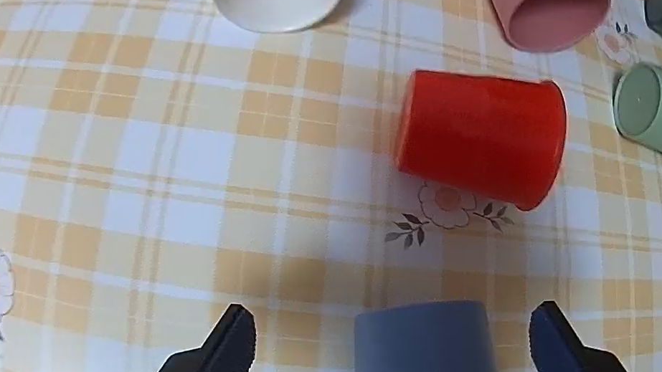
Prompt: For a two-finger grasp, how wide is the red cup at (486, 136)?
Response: 69 mm

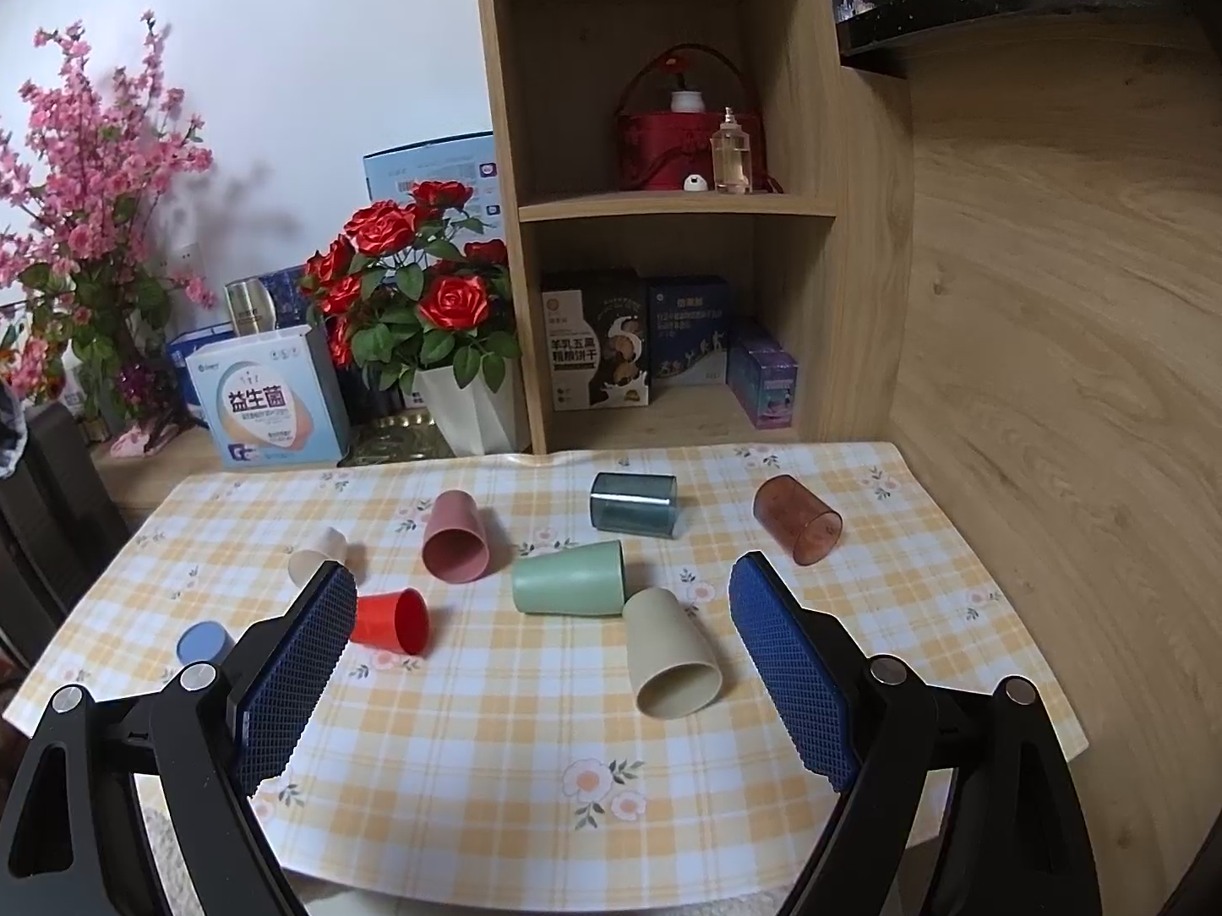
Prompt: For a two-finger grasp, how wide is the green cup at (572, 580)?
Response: 63 mm

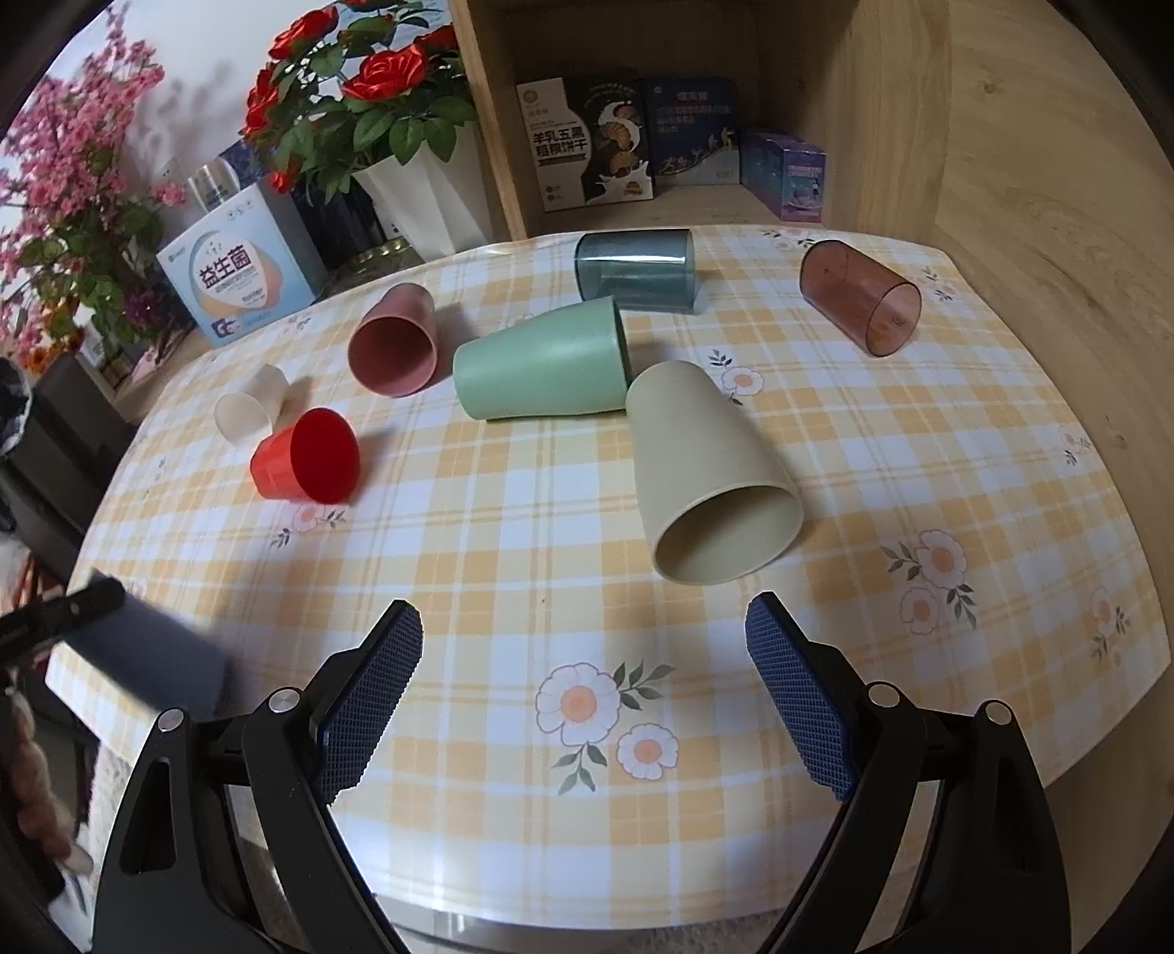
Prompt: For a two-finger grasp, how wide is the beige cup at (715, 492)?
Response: 63 mm

